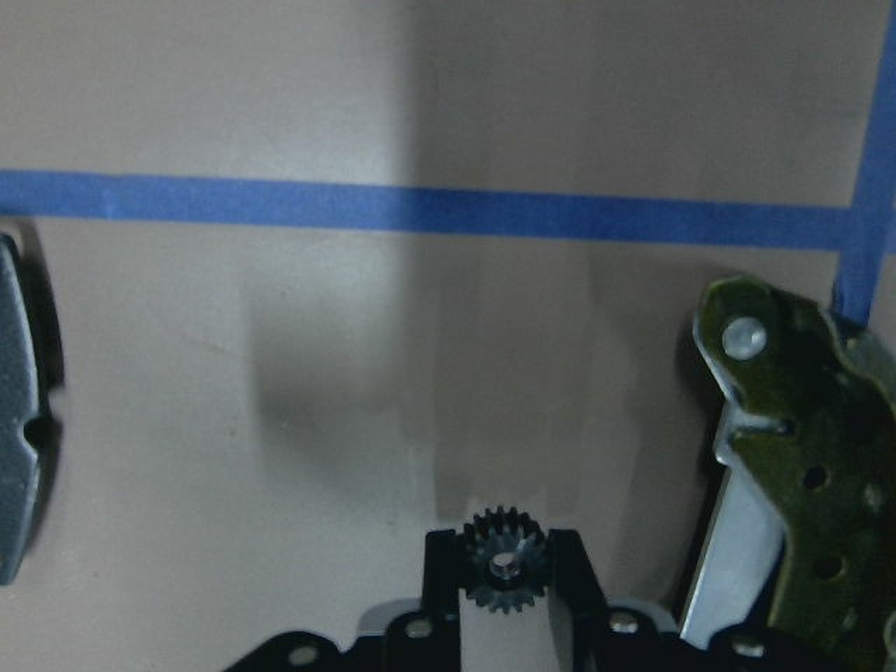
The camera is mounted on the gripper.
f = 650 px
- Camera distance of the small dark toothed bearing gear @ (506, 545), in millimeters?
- The small dark toothed bearing gear @ (506, 545) sits about 147 mm away.
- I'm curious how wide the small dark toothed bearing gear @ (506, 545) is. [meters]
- Somewhere near 0.018 m.
